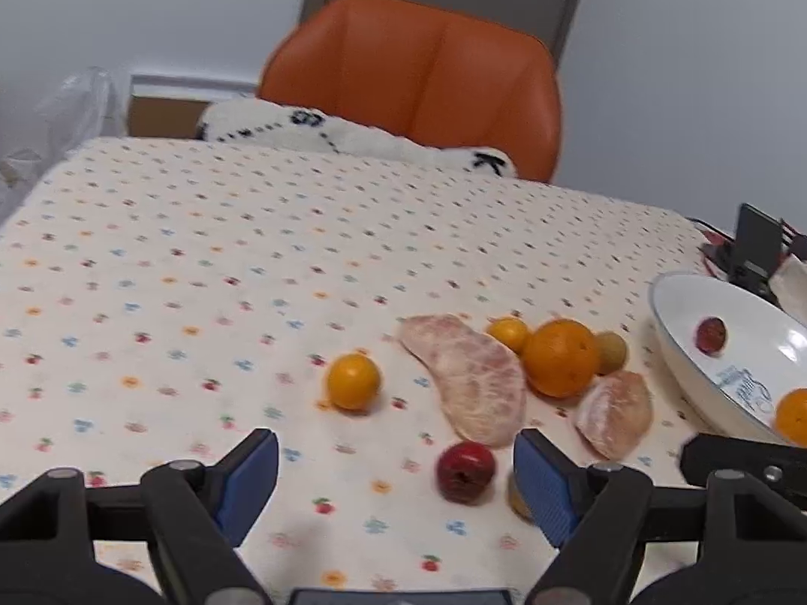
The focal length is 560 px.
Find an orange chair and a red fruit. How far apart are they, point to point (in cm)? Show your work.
Orange chair: at (414, 83), depth ≈ 85.6 cm
Red fruit: at (465, 471), depth ≈ 21.4 cm
Gap across the image ≈ 42.7 cm
Depth gap = 85.6 − 21.4 = 64.2 cm
Total distance = √(gap across the image² + depth gap²) = √(42.7² + 64.2²) = 77.1 cm
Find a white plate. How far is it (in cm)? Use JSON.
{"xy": [802, 335], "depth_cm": 37.4}
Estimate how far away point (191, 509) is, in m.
0.083
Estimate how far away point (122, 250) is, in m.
0.313
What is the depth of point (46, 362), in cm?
22.2
